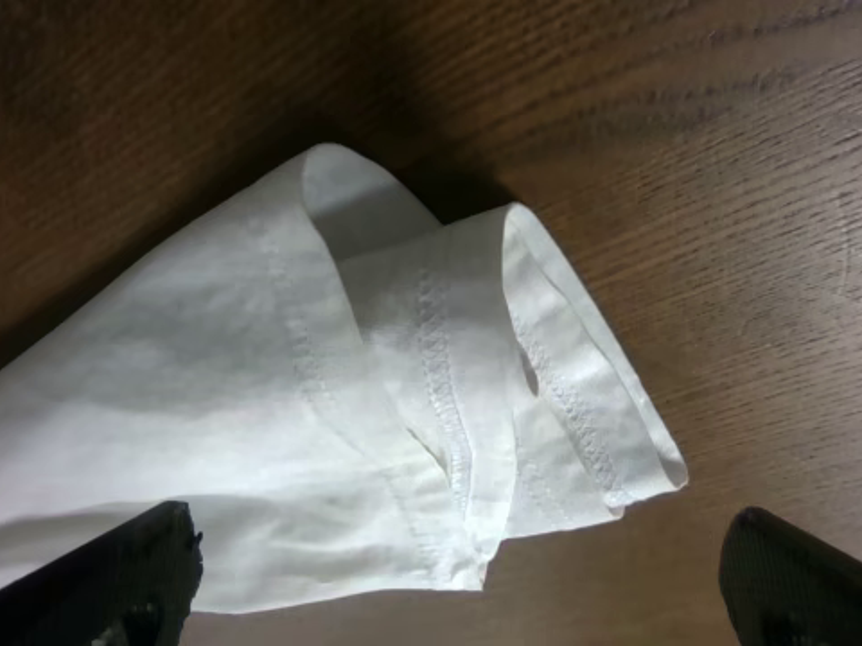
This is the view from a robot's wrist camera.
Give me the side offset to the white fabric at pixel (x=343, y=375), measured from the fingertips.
3.0 centimeters left.
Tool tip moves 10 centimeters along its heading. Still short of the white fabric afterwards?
Nope.
